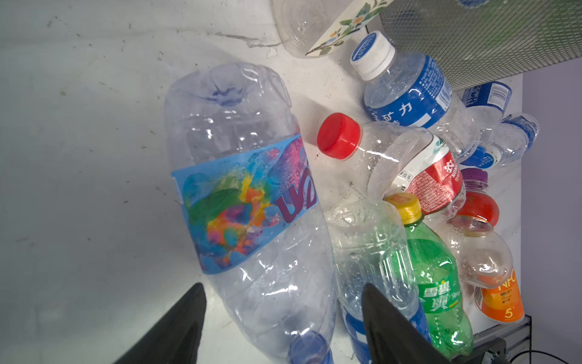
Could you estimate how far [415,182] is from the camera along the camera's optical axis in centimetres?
20.1

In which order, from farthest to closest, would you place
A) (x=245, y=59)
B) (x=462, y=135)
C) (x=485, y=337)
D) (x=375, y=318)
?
(x=485, y=337) > (x=462, y=135) > (x=245, y=59) > (x=375, y=318)

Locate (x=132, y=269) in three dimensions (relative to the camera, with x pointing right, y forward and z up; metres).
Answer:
(-0.088, 0.118, -0.049)

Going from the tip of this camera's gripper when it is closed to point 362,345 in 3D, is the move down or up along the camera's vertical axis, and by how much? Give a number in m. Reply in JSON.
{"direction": "down", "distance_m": 0.069}

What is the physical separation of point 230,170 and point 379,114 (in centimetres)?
16.5

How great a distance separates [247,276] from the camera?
10.2 cm

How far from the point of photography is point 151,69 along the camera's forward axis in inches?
4.92

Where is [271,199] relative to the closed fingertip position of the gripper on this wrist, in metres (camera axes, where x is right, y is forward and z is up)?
(-0.007, 0.014, 0.041)

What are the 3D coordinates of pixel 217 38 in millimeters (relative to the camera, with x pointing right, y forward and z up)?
(-48, 145, 93)

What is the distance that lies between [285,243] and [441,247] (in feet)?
0.518

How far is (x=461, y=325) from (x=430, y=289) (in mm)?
55

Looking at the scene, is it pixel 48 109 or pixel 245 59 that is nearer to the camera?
pixel 48 109

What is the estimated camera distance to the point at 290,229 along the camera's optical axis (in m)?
0.119

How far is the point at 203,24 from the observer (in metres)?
0.141

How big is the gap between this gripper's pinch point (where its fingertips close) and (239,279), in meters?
0.023

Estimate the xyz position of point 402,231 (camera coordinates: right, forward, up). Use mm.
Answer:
(88, 153, -36)

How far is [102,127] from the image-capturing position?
11.3cm

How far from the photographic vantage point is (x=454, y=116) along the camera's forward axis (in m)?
0.198

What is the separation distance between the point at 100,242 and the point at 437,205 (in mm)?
266

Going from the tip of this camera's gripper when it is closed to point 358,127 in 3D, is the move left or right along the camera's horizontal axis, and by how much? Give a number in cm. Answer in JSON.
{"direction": "right", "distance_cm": 5.6}

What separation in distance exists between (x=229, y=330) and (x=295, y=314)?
2.22 inches

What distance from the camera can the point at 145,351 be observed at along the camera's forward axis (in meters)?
0.059

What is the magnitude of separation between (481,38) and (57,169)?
31.3 centimetres

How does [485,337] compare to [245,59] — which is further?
[485,337]

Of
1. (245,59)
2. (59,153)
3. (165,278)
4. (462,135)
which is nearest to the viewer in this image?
(59,153)

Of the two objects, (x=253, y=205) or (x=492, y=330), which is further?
(x=492, y=330)

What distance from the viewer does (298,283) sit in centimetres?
12.2
